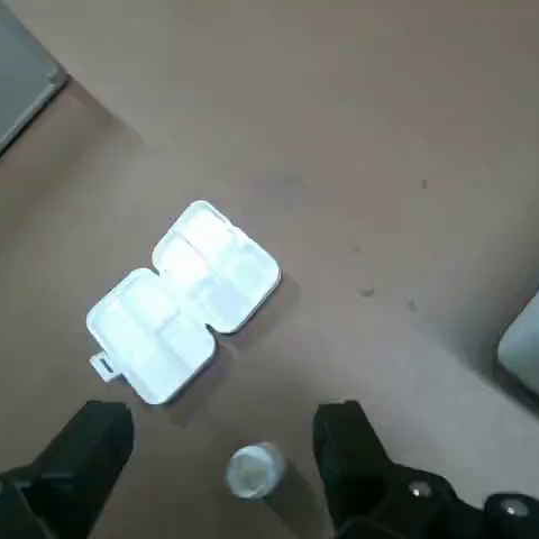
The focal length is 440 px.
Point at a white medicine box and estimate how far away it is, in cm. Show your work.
Location: (215, 275)
Edges: (107, 380), (245, 235)
Size in pixels = √((245 - 107)² + (380 - 235)²) = 200 px
Actual size ≈ 16.3 cm
Distance from the camera = focal length · actual size / size in pixels = 440 · 16.3 / 200 = 35.9 cm
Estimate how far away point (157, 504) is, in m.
0.343
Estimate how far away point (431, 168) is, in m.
0.359
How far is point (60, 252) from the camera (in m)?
0.442
